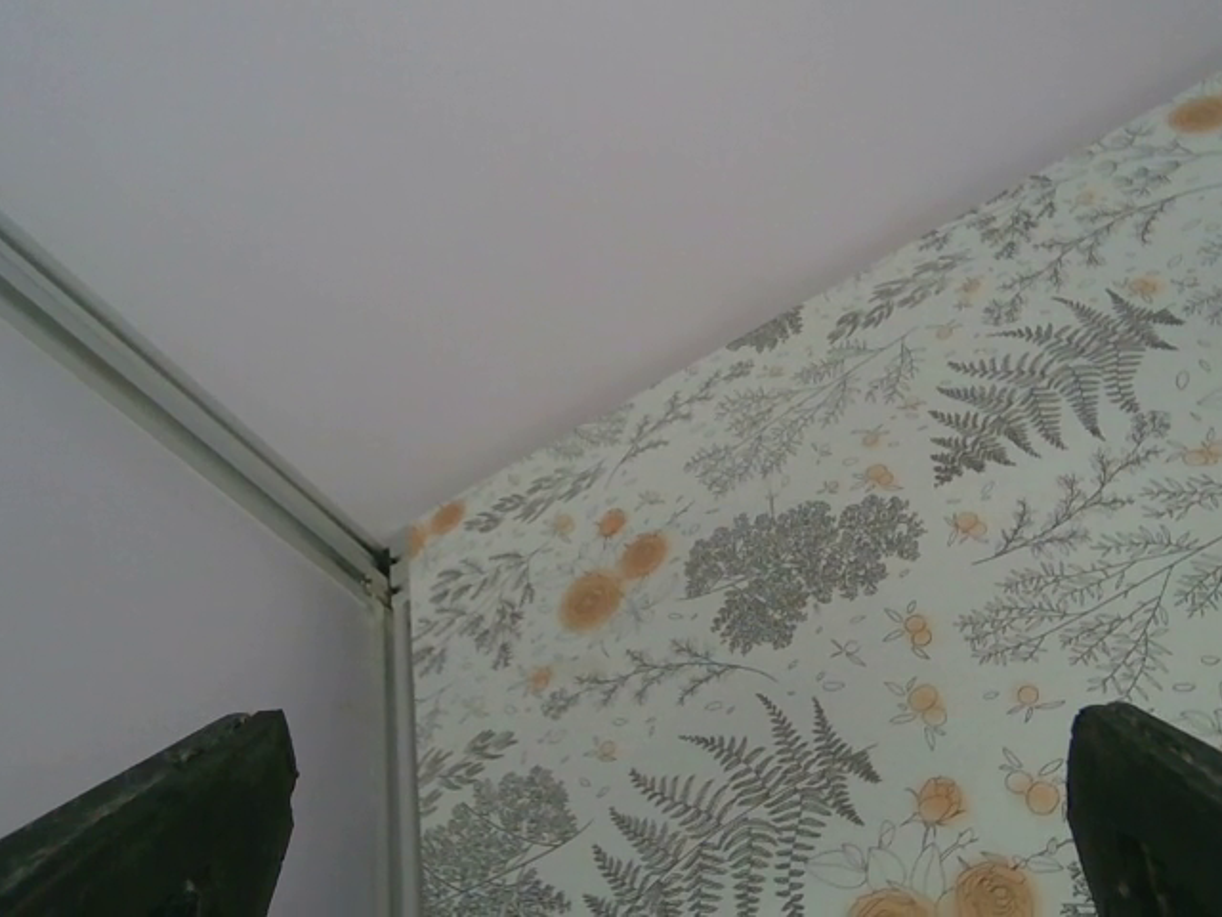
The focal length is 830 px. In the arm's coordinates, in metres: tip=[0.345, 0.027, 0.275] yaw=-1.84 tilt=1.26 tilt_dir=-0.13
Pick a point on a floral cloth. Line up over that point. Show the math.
Floral cloth: at (1053, 482)
Going straight down, the gripper lands: below the image
Error right in the image ≈ 0.087 m
Error up in the image ≈ 0.235 m
Image right, in the arm's axes = (cos(yaw), sin(yaw)) = (cos(-1.84), sin(-1.84)) = (-0.266, -0.964)
Image up, in the arm's axes = (-sin(yaw), cos(yaw)) = (0.964, -0.266)
Move = error right · image right + error up · image up = 0.087 · (-0.266, -0.964) + 0.235 · (0.964, -0.266) = (0.203, -0.146) m
New position = tip + move = (0.345, 0.027) + (0.203, -0.146) = (0.548, -0.119) m
Distance to move = √(0.203² + (-0.146)²) = 0.250 m
Already lined up (within 0.02 m)? 0.250 ≥ 0.02, so no
